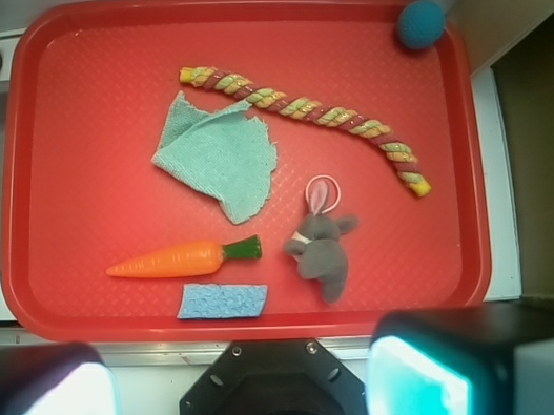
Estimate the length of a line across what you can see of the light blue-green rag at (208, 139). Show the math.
Physical size ≈ 10.4 cm
Edge pixels: (169, 110), (270, 186)
Apparent size = √((270 - 169)² + (186 - 110)²) = 126 px
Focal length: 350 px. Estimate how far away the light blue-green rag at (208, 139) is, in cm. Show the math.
Distance from the camera = focal length × physical size / apparent size = 350 × 10.4 / 126 = 28.9 cm
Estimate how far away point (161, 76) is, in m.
0.304
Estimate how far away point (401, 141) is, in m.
0.284
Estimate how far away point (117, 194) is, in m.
0.296
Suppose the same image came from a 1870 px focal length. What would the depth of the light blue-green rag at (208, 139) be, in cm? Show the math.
Distance from the camera = focal length × physical size / apparent size = 1870 × 10.4 / 126 = 154.3 cm
